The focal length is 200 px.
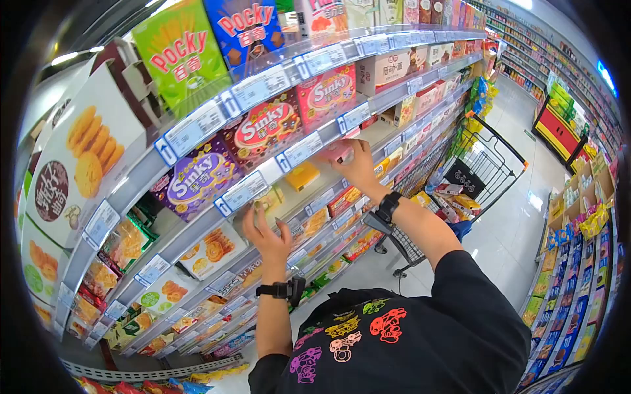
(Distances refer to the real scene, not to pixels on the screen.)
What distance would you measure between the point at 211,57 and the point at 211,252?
0.415m

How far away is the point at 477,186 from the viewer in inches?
36.16

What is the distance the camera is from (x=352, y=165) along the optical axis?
0.458 m

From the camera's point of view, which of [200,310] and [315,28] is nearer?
[315,28]

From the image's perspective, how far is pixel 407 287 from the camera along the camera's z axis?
123.7 centimetres

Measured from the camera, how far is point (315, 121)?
372mm

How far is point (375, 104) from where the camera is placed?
42.3 cm

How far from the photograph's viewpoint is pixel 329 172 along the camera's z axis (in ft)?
1.886

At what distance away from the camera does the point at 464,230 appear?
2.184 feet

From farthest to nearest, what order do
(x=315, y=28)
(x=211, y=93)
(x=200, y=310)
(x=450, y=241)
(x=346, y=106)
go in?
(x=200, y=310)
(x=346, y=106)
(x=450, y=241)
(x=315, y=28)
(x=211, y=93)

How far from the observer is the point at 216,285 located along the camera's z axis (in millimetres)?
450

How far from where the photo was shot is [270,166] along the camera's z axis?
33.8cm

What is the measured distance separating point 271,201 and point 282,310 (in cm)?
26.8

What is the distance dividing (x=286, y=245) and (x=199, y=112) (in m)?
0.299

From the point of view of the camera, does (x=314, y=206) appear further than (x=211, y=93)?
Yes

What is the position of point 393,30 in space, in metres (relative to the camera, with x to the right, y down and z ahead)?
(0.149, -0.351, 0.302)

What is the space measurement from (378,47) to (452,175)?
1.032 metres

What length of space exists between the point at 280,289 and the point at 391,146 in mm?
529

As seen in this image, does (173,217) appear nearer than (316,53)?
No

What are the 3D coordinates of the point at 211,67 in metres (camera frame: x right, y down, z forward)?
(-0.133, -0.154, 0.178)

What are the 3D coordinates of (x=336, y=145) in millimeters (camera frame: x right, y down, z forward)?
(36, -133, 519)

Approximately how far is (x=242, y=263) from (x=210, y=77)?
0.443 meters

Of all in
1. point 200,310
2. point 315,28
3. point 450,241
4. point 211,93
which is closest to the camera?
point 211,93
